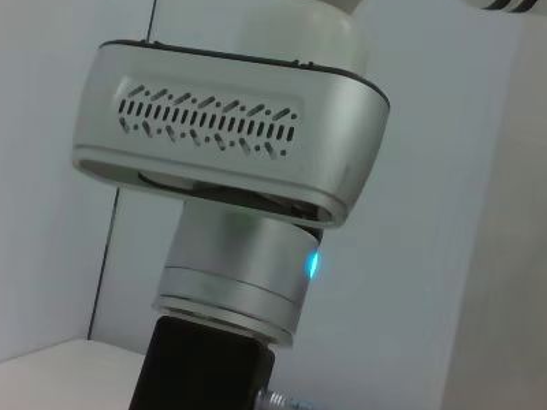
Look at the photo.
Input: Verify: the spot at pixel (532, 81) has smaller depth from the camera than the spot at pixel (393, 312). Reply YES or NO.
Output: NO
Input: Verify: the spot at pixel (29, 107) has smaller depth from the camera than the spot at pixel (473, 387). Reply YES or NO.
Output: YES
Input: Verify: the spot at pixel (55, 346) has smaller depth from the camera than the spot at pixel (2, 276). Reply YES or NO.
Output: NO
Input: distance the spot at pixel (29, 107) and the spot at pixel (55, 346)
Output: 10.7in
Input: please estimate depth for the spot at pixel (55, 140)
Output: 30.8in
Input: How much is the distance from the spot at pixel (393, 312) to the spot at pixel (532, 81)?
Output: 41.1in
